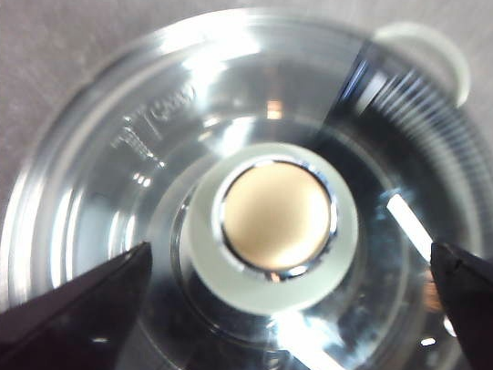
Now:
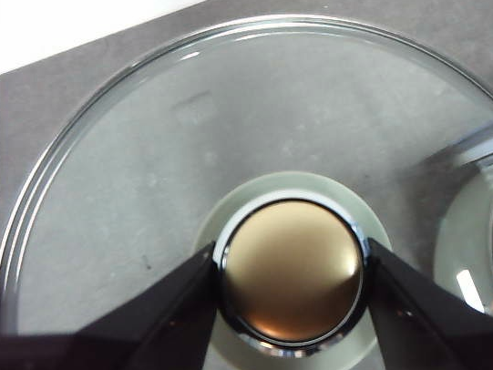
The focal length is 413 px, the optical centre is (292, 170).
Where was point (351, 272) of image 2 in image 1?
moved
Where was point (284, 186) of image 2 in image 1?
moved
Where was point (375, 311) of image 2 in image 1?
on the gripper
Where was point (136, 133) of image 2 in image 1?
out of view
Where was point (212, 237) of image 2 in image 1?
moved
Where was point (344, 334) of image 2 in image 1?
moved
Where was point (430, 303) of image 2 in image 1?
on the gripper
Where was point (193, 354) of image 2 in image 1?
on the gripper
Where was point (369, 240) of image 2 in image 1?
on the gripper
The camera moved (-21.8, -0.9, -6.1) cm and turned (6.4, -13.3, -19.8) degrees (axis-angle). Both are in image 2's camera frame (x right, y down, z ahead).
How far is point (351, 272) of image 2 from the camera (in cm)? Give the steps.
Match in image 1: it moved, so can't triangulate
Depth by eye ≈ 10.8 cm
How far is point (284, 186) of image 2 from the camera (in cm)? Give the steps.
Match in image 1: it moved, so can't triangulate
Depth by eye ≈ 12.3 cm
